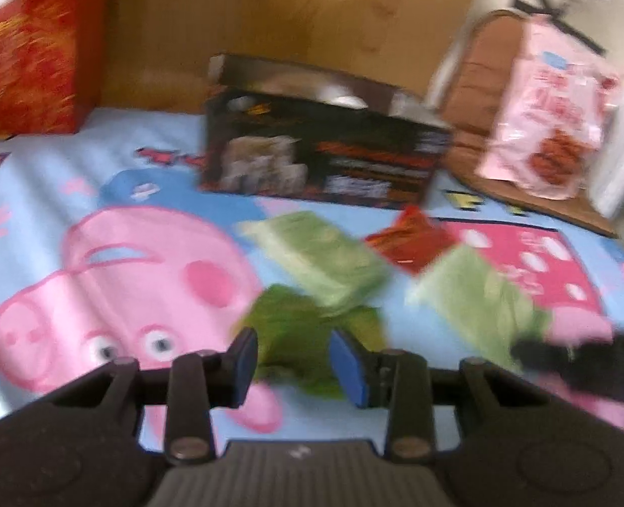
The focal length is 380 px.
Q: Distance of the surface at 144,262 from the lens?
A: 0.209 m
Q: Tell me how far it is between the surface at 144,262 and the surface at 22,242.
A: 0.089 m
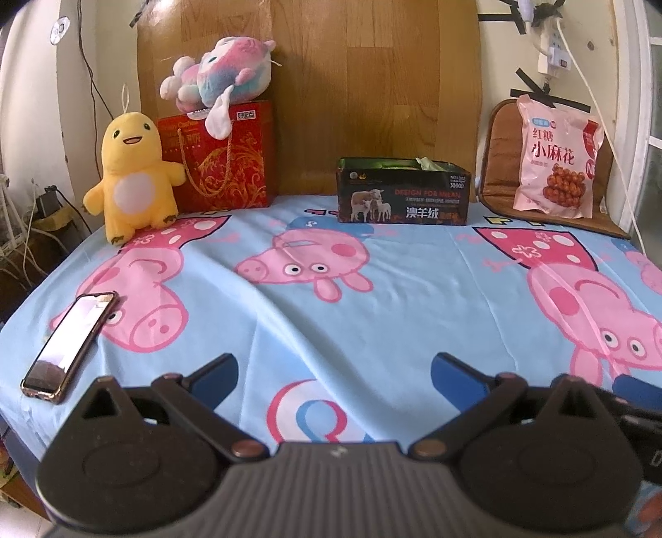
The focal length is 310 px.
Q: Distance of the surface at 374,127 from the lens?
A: 0.559 m
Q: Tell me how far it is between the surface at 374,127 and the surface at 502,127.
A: 0.274 m
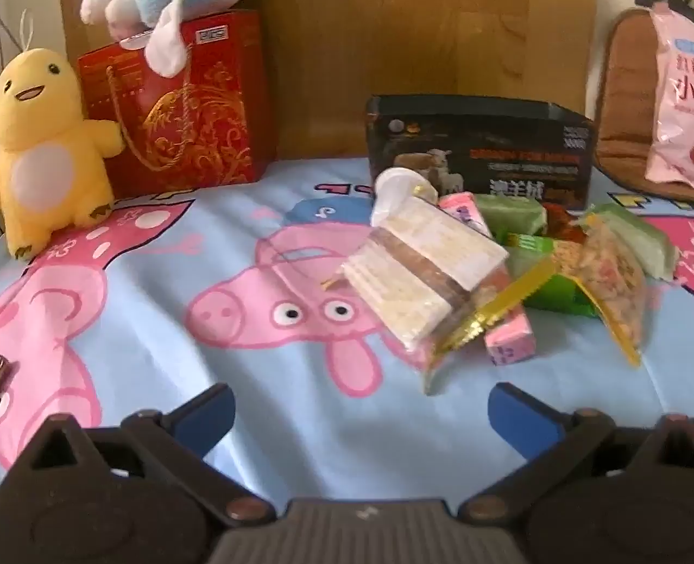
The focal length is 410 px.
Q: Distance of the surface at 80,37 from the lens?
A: 0.441 m
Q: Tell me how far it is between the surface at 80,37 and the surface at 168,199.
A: 0.359 m
